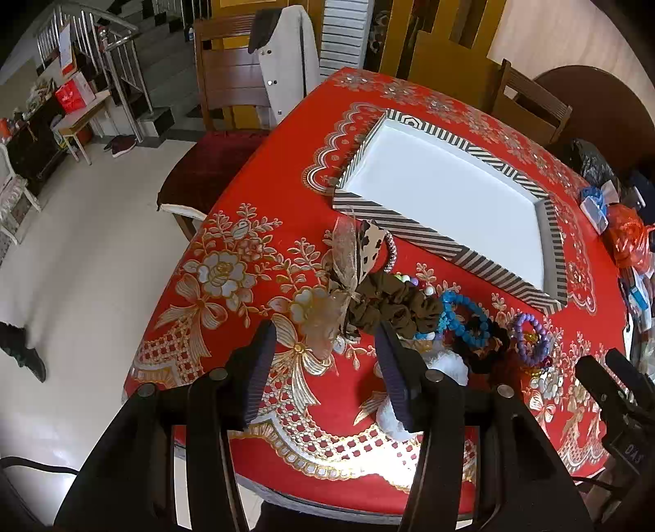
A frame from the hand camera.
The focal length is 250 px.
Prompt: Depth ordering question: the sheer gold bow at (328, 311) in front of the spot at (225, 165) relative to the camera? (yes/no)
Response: yes

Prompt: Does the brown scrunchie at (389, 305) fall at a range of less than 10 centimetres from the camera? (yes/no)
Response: no

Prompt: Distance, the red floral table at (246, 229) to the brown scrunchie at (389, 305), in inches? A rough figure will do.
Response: ~7 inches

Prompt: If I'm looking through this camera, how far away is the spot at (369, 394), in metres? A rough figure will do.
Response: ~0.19 metres

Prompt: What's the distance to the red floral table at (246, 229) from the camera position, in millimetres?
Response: ~259 millimetres

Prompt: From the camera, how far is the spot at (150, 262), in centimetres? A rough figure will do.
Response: ~102 centimetres

